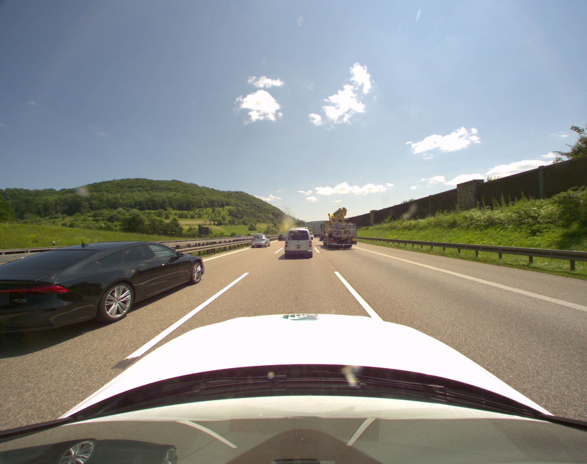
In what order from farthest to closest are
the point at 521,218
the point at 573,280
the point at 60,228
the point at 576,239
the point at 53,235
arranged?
1. the point at 60,228
2. the point at 53,235
3. the point at 521,218
4. the point at 576,239
5. the point at 573,280

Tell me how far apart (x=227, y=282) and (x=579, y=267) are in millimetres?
11479

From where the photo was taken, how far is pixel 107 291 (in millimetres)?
3766

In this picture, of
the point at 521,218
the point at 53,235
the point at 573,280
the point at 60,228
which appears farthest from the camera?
the point at 60,228

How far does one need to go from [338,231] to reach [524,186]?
14.2 metres

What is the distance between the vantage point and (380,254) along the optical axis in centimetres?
1465

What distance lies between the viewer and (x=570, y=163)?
13.4m

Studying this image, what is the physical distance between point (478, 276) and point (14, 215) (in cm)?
7835

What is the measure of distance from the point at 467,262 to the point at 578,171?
419 inches

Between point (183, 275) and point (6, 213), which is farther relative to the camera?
point (6, 213)

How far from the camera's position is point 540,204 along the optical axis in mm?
13412

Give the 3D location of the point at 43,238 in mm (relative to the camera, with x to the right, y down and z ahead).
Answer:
(-29764, 888, 25677)

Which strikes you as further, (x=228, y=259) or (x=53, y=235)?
(x=53, y=235)

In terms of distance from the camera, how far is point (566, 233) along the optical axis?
10408 mm

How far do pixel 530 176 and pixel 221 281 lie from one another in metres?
21.6

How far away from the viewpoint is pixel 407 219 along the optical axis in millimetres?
28767

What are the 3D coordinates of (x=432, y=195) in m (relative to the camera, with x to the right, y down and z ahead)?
(16.46, -4.22, 26.72)

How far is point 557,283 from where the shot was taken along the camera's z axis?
19.7 ft

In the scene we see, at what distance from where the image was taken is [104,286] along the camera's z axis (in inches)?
148

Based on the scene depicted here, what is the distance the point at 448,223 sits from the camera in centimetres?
2029

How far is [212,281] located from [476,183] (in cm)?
2399

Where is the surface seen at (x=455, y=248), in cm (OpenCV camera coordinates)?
(939, 107, 1306)

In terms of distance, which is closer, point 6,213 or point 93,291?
point 93,291
